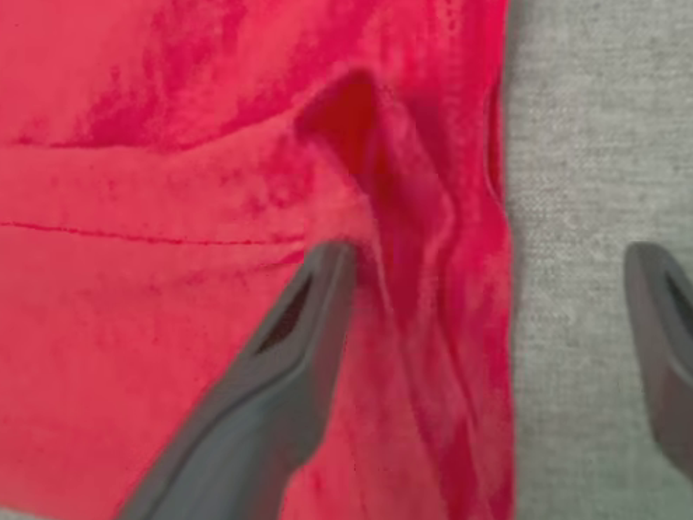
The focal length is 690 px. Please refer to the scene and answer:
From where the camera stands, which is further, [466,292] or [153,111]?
[153,111]

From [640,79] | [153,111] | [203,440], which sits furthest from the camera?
[153,111]

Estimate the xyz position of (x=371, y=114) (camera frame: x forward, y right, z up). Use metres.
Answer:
(0.130, 0.005, 0.028)

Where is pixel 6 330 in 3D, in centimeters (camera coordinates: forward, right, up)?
(16.6, -7.3, -1.5)

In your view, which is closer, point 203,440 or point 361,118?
point 203,440

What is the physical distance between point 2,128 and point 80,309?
0.047 m

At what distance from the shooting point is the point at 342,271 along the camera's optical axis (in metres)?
0.102

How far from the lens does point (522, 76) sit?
0.124 m

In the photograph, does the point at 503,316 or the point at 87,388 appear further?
the point at 87,388

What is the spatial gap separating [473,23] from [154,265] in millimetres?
81

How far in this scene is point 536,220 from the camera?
0.398 ft

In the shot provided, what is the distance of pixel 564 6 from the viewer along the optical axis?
0.399 ft

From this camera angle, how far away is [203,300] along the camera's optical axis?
5.78 inches

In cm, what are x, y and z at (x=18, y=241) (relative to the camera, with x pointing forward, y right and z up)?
(16.3, -7.0, 0.4)

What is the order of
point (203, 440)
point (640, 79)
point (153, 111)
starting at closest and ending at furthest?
point (203, 440), point (640, 79), point (153, 111)

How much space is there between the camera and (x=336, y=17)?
0.135 m

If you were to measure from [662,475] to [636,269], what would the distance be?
0.041m

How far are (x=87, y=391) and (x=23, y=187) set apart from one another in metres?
0.047

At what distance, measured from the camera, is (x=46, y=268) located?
0.526 ft

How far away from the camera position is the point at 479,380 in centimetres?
12.4

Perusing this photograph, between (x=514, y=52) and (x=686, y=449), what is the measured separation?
7.9cm

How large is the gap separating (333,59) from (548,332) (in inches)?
2.66

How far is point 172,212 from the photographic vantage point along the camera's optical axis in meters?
0.146
